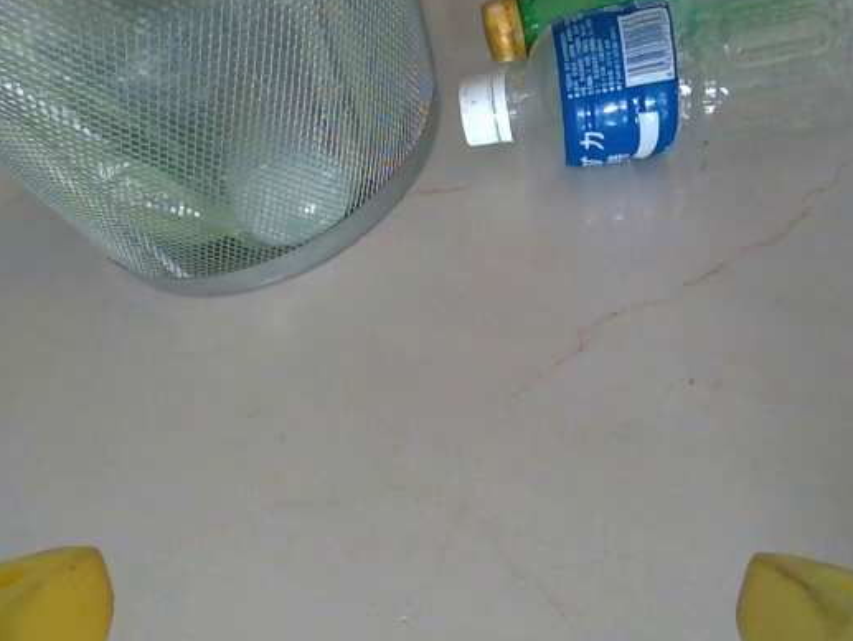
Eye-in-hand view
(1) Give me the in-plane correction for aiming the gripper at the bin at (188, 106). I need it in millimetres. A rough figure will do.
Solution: left by 88, up by 46
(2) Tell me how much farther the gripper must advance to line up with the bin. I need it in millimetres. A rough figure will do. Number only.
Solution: 187
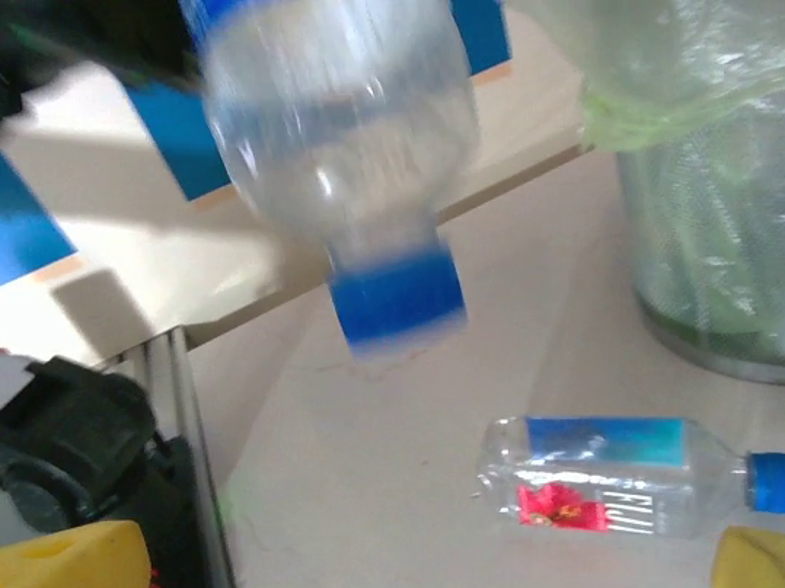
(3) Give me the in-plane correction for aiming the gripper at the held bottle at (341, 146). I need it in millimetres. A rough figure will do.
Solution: left by 18, up by 57
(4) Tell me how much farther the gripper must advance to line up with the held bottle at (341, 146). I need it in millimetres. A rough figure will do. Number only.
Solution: 52
